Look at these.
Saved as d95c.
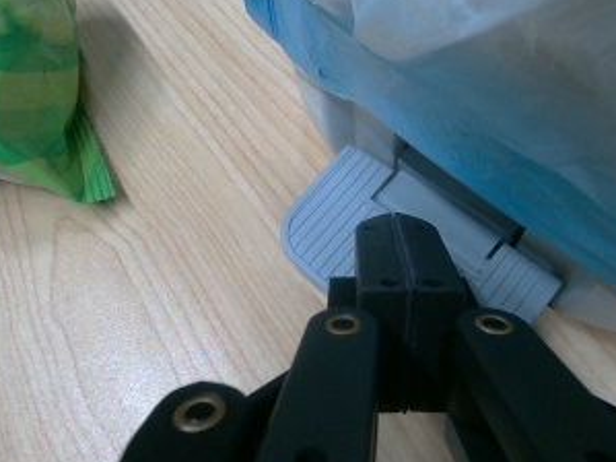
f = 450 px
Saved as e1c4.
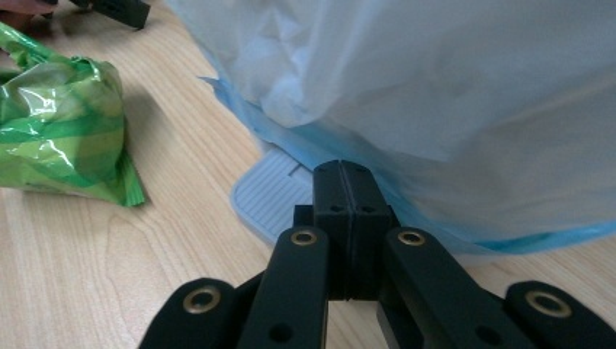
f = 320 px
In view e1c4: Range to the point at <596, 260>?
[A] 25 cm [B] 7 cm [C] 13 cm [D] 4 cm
C
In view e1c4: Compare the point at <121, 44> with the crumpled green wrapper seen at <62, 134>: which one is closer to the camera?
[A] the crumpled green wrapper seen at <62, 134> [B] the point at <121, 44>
A
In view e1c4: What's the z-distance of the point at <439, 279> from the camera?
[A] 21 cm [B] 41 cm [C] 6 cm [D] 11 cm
C
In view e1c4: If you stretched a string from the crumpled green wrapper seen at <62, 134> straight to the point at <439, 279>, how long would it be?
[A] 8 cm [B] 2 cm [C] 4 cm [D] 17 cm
D
